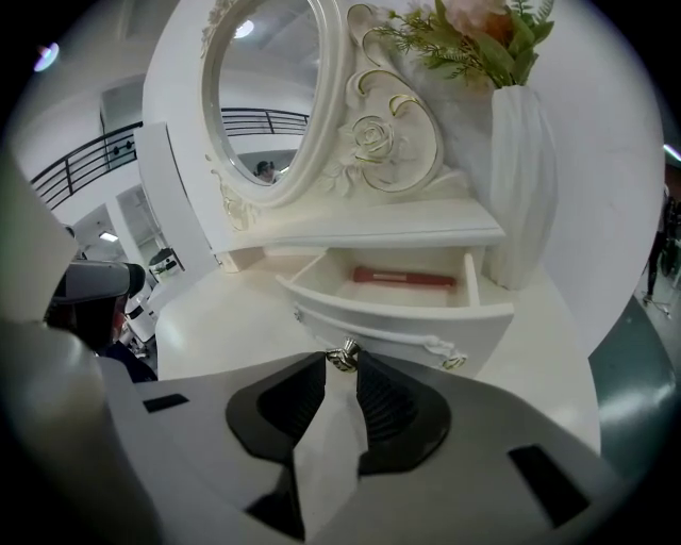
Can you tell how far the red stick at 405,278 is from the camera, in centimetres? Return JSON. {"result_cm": 16.9}
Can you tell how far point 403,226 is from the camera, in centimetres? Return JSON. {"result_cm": 13.4}
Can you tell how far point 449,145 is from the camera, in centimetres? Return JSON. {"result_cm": 16.0}
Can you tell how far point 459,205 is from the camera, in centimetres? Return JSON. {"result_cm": 14.9}
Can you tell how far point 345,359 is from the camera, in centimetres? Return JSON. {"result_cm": 10.4}
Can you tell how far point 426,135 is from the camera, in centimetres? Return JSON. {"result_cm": 14.9}
